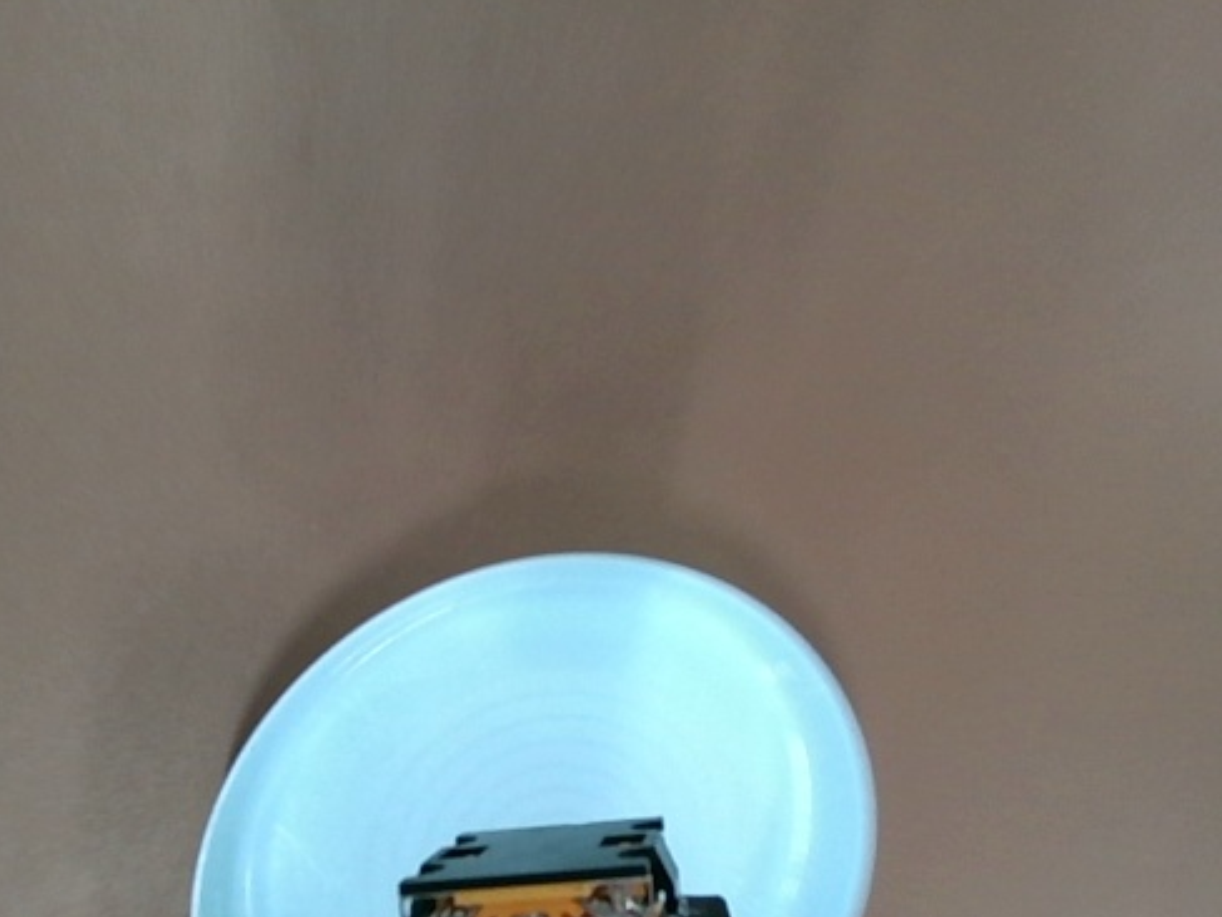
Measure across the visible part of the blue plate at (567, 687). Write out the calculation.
Actual span ≈ 17.5 cm
Opposite edges: (210, 818), (868, 757)
Span in pixels = √((868 − 210)² + (818 − 757)²) = 661 px
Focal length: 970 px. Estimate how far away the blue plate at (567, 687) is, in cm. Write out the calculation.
Depth = focal length × actual span / span in pixels = 970 × 17.5 / 661 = 25.7 cm
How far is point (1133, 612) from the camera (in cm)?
32.7
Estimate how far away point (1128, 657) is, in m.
0.33
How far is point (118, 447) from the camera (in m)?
0.22
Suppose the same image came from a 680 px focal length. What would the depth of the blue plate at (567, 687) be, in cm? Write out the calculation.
Depth = focal length × actual span / span in pixels = 680 × 17.5 / 661 = 18.0 cm
